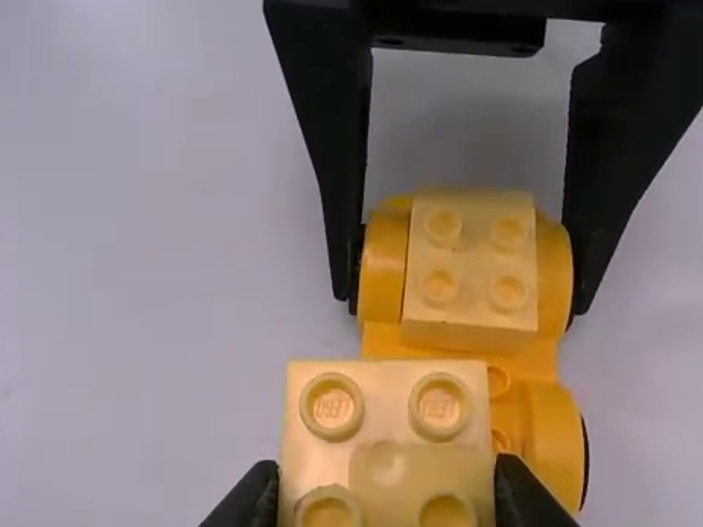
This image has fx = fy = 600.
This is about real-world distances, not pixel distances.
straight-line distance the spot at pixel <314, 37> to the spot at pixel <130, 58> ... 134 mm
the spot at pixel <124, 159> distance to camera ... 212 mm
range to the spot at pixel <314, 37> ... 130 mm
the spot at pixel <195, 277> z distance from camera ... 189 mm
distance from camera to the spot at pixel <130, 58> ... 235 mm
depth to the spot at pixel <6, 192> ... 207 mm
